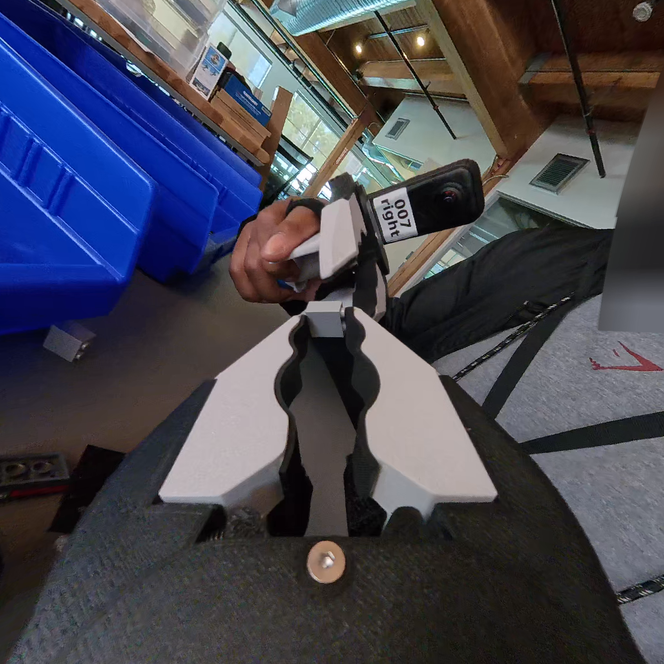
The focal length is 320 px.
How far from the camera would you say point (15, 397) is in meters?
0.140

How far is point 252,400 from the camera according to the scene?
0.278ft

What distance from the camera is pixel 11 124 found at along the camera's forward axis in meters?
0.169

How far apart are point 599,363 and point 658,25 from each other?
3865 mm

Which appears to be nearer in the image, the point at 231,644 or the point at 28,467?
the point at 231,644

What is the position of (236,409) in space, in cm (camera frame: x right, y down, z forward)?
(-2.5, 2.1, 8.2)

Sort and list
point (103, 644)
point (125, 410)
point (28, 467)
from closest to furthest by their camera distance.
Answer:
point (103, 644) → point (28, 467) → point (125, 410)

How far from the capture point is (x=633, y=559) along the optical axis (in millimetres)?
185

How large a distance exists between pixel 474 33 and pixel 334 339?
4161 mm

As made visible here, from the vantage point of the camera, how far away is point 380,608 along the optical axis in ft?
0.142

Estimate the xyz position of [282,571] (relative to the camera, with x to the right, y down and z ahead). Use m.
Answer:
(-0.008, 0.038, 0.047)

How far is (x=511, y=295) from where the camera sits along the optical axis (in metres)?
0.351

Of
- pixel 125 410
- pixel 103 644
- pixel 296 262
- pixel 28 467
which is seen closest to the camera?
pixel 103 644

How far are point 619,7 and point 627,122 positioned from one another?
107.1 centimetres

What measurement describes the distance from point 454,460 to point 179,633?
5.8 cm

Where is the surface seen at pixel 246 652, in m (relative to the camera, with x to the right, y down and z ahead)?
(-0.011, 0.042, 0.039)

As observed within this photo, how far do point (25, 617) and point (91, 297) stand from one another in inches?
5.07

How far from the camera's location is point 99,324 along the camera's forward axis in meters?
0.206

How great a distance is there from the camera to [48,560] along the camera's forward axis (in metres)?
0.106

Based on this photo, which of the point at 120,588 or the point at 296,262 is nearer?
the point at 120,588

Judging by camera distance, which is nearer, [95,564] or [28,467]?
[95,564]

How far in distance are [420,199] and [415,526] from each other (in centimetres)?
25.0

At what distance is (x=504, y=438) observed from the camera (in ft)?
0.247
